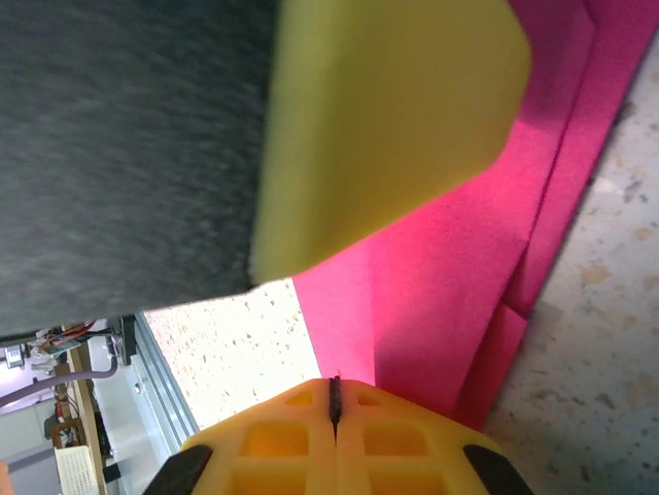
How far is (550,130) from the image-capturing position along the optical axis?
0.195 feet

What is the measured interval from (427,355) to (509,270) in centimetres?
2.6

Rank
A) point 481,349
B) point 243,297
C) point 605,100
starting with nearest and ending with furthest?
point 605,100 → point 481,349 → point 243,297

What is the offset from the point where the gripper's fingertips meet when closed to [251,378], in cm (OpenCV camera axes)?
(-3.5, 1.9, 7.7)

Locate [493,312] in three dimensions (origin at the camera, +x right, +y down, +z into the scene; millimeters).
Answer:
(29, 11, 71)

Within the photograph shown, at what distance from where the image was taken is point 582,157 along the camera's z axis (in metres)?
0.057

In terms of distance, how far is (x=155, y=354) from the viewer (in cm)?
31.8

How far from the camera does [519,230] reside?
6.6 cm

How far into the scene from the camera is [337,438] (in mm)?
64

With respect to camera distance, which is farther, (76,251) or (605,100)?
(605,100)

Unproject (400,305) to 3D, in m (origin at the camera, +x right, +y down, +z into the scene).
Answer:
(0.015, 0.012, 0.087)

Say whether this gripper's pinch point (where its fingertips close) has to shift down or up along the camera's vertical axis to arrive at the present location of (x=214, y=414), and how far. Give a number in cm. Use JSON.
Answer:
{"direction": "down", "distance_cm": 5.4}

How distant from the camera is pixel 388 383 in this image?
9.4 centimetres

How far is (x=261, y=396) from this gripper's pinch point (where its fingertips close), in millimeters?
82

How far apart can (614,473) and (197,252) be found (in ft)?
0.232

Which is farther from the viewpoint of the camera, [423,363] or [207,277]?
[423,363]

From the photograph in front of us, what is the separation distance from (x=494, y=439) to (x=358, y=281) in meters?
0.044

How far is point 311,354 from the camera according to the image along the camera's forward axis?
0.128 meters

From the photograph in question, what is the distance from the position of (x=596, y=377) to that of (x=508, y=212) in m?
0.029

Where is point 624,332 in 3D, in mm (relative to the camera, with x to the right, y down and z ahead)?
(42, 12, 57)

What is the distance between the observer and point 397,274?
0.086 m

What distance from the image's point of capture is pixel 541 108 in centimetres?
6.0

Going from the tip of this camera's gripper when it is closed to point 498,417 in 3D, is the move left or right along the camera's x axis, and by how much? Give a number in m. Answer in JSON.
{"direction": "right", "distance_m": 0.031}

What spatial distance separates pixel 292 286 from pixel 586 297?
0.085 metres

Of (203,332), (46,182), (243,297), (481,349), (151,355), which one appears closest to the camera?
(46,182)

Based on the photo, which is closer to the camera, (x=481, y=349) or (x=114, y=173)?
(x=114, y=173)

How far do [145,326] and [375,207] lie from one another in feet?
1.130
